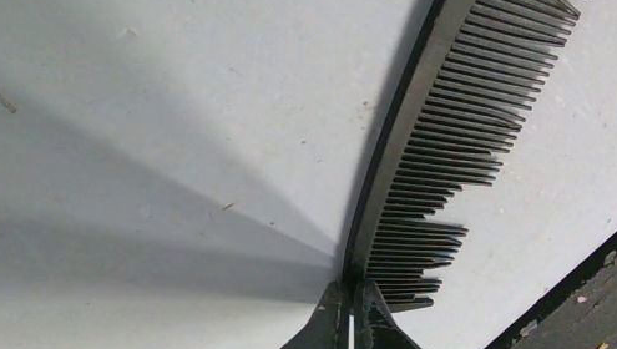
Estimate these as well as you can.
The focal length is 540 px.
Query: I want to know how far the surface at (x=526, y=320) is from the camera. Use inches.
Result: ~7.1 in
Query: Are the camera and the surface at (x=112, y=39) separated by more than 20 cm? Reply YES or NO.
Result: NO
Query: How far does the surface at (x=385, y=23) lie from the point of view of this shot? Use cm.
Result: ~10.9 cm
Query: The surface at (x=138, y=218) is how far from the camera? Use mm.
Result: ~122 mm
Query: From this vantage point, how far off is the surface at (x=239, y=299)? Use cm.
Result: ~14.2 cm
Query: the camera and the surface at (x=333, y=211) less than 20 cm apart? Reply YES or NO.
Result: YES
